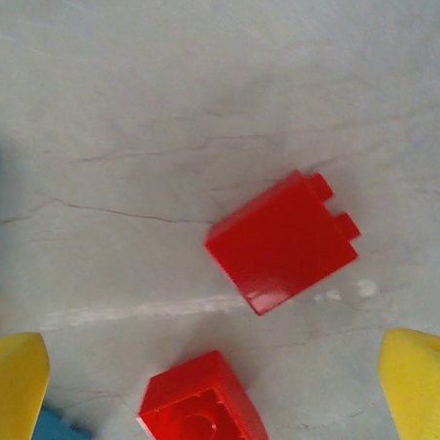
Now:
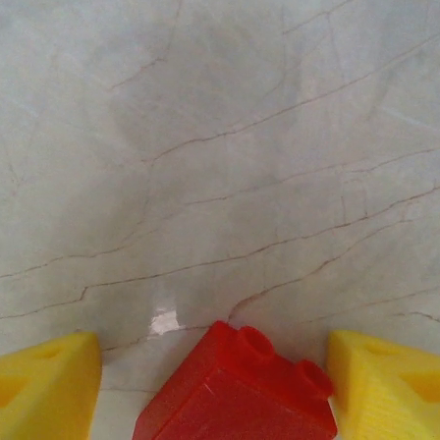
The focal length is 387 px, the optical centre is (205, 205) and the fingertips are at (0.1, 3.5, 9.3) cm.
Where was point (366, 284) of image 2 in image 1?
[406, 164]
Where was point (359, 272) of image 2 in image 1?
[401, 153]
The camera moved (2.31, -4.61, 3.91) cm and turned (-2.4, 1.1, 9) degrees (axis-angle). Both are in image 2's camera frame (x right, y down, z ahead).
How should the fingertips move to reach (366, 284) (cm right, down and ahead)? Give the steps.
Same point in image 1: (406, 164)
Lens distortion: small
Corrected for the turn = (406, 164) rotated by (2.4, -1.1, -9) degrees = (388, 118)
Shift in y = 118 - 284 = -166 px
Pixels from centre = 118 - 205 = -87 px
Depth = (focal length · move down - pixels from centre · move ahead) / shift = (387 · (-4.61) - (-87) · 3.91) / (-166) = (-1784.07 - (-340.17)) / (-166) = -1443.9 / (-166) = 8.7 cm
Right of the camera = (x - centre x) · depth / focal length = (366 - 205) · 8.7 / 387 = 3.6 cm
Down from the camera = (y - centre y) · depth / focal length = (284 - 205) · 8.7 / 387 = 1.8 cm
Offset = (right, down, depth) - fingertips = (3.6, 1.8, 8.7) - (0.1, 3.5, 9.3) = (3.5, -1.7, -0.6) cm
Between the fingers? maybe
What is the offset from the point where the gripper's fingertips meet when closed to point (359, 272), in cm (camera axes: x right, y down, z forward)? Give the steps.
Same point in image 1: (401, 153)
Lens distortion: small
Corrected for the turn = (401, 153) rotated by (2.4, -1.1, -9) degrees = (382, 108)
Shift in y = 108 - 272 = -164 px
Pixels from centre = 108 - 205 = -97 px
Depth = (focal length · move down - pixels from centre · move ahead) / shift = (387 · (-4.61) - (-97) · 3.91) / (-164) = (-1784.07 - (-379.27)) / (-164) = -1404.8 / (-164) = 8.6 cm
Right of the camera = (x - centre x) · depth / focal length = (359 - 205) · 8.6 / 387 = 3.4 cm
Down from the camera = (y - centre y) · depth / focal length = (272 - 205) · 8.6 / 387 = 1.5 cm
Offset = (right, down, depth) - fingertips = (3.4, 1.5, 8.6) - (0.1, 3.5, 9.3) = (3.3, -2.0, -0.7) cm
Between the fingers? no
